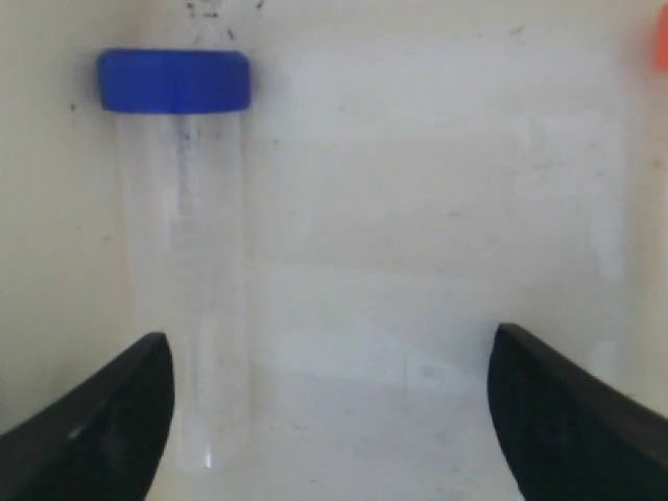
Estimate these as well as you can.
**Is the blue cap located at (175, 81) leftwards compared to the claw?
Options: Yes | No**
Yes

**How deep is the blue cap located at (175, 81) relative to the fingertips, in the gripper's pointing direction?**
0.016 meters

